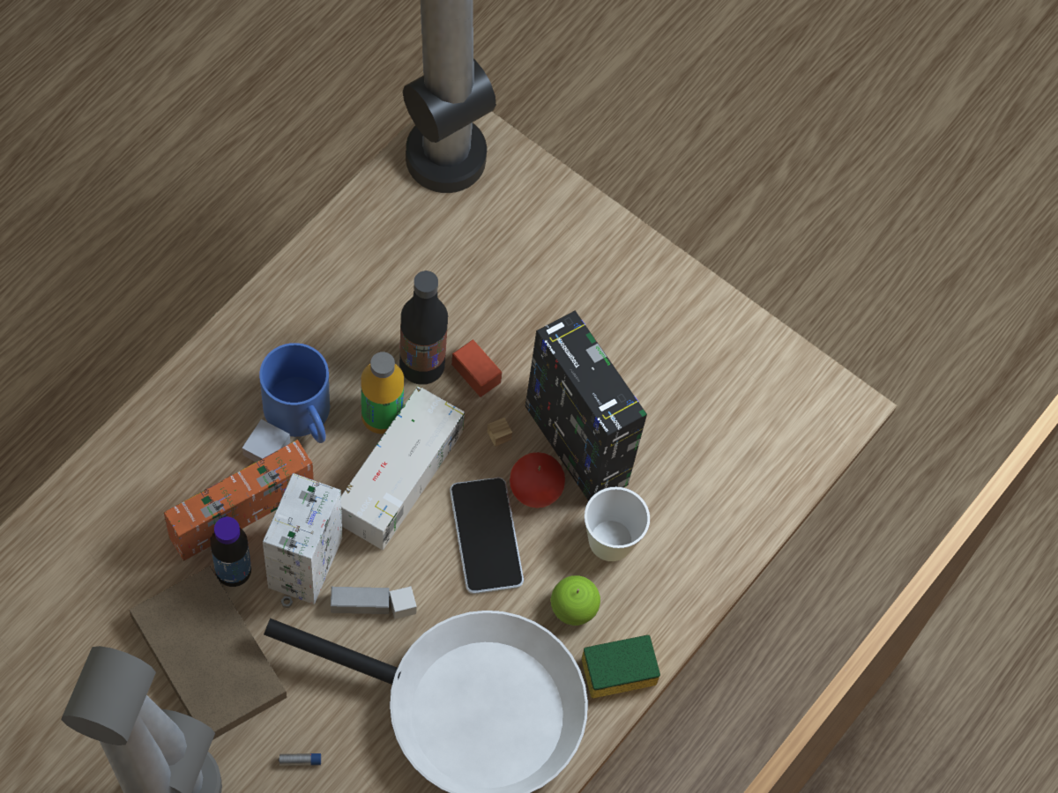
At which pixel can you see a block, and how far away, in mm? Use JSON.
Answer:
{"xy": [264, 440], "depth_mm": 2817}

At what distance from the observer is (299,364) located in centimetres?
284.6

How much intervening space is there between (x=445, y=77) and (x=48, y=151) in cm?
124.9

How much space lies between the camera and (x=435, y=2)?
268.6 centimetres

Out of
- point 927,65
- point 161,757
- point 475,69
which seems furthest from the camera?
point 927,65

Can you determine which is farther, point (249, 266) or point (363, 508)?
point (249, 266)

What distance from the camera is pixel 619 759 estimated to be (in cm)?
342.6

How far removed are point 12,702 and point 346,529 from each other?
0.462m

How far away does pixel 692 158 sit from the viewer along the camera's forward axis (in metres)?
3.906

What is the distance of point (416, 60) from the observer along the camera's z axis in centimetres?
395.7

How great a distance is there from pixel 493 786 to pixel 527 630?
0.644 ft

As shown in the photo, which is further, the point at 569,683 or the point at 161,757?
the point at 569,683

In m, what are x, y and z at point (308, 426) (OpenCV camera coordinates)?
(-0.284, 0.038, 2.827)

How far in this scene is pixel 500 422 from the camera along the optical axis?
2.850m

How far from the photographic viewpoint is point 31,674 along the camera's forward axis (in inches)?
105.89

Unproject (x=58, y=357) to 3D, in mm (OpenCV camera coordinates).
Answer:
(-783, -65, 3659)

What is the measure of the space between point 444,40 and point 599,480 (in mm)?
585

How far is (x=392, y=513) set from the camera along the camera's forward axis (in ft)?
8.996
